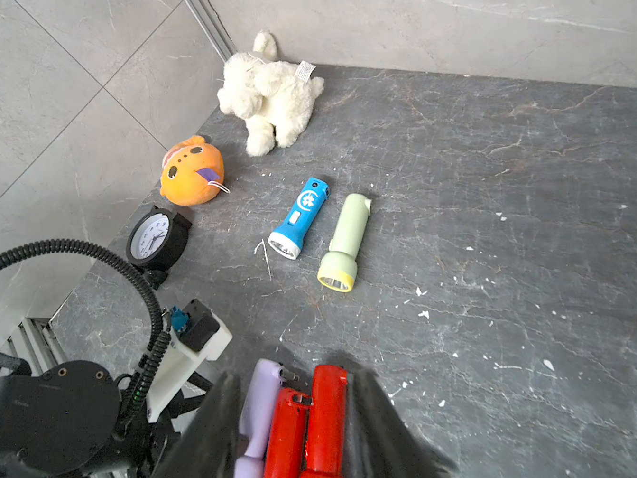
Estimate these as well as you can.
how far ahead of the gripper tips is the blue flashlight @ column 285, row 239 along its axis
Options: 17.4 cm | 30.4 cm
30.4 cm

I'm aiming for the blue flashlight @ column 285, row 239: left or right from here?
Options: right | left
left

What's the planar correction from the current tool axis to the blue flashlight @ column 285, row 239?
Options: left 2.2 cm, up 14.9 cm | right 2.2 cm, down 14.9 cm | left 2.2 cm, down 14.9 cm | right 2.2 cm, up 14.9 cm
left 2.2 cm, down 14.9 cm

